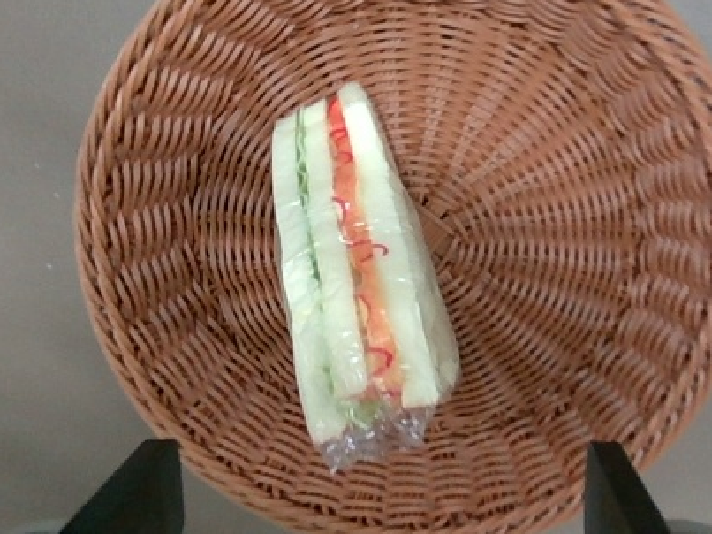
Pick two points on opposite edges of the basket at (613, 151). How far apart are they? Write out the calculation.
True span ≈ 29.0 cm
Edge pixels: (135, 406), (689, 36)
Span in the image = √((689 − 135)² + (406 − 36)²) = 666 px
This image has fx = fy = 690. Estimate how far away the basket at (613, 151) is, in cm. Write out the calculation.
Depth = focal length × true span / span in the image = 690 × 29.0 / 666 = 30.0 cm
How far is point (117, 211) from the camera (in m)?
0.30
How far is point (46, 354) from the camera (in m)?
0.37
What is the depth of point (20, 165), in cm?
34.6
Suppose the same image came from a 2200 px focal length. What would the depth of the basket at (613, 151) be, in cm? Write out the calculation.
Depth = focal length × true span / span in the image = 2200 × 29.0 / 666 = 95.8 cm
